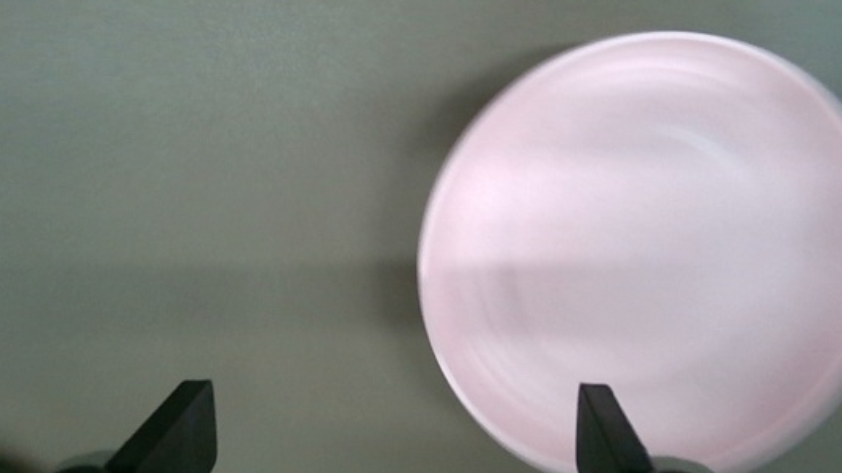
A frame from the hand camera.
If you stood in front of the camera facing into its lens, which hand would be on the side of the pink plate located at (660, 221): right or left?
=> left
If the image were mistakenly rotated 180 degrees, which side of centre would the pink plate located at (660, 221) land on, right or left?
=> left
